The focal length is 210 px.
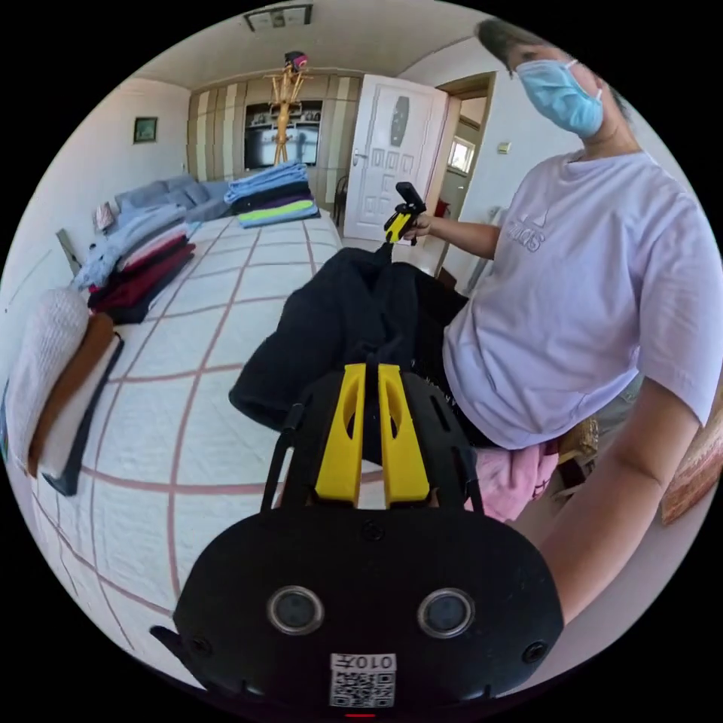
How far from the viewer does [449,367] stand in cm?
45.9

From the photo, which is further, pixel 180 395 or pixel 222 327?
pixel 222 327

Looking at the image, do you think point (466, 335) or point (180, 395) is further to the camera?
point (466, 335)

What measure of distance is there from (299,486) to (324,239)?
0.96m

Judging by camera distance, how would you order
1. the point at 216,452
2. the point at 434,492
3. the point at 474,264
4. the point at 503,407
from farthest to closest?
1. the point at 474,264
2. the point at 503,407
3. the point at 216,452
4. the point at 434,492

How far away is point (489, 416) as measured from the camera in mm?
387

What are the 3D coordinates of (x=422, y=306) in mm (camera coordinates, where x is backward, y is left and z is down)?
(-629, -183, -198)

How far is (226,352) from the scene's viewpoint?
0.37 metres

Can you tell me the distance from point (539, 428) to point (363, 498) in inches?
13.43

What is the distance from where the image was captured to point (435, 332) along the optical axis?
542mm

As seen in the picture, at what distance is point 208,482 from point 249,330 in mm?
306

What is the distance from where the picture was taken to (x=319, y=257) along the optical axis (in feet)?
2.21

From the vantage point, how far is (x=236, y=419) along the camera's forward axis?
289mm

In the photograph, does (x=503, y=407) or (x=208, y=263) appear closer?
(x=503, y=407)

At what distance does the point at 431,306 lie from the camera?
0.64 m

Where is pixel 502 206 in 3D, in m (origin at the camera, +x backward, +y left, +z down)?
(-1.018, -0.971, -1.142)

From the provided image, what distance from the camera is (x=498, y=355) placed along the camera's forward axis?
35.8cm

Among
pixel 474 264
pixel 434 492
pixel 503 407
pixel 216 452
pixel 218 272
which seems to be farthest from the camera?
pixel 474 264

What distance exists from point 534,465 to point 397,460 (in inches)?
20.24

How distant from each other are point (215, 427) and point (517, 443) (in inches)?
22.69

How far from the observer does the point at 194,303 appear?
453mm

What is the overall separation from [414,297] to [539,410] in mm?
446

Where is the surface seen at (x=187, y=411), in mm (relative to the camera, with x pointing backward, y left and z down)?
(-281, 303, 72)
